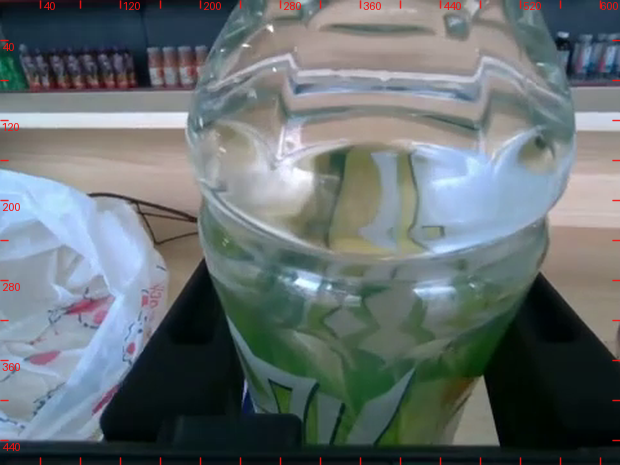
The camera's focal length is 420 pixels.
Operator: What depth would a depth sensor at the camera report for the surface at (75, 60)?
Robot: 1722 mm.
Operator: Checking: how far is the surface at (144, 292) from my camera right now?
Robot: 402 mm.
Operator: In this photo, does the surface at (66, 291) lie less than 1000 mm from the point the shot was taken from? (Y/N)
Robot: Y.
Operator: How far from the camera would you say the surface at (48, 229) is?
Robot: 482 mm.
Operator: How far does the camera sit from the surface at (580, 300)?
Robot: 416 mm.
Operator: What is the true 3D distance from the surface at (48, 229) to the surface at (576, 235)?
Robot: 632 mm.
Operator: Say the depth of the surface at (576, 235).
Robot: 523 mm.
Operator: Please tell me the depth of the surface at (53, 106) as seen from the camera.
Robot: 559 mm.
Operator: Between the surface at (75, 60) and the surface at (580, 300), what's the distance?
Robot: 1933 mm.
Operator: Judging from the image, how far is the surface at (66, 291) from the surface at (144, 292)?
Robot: 145 mm.
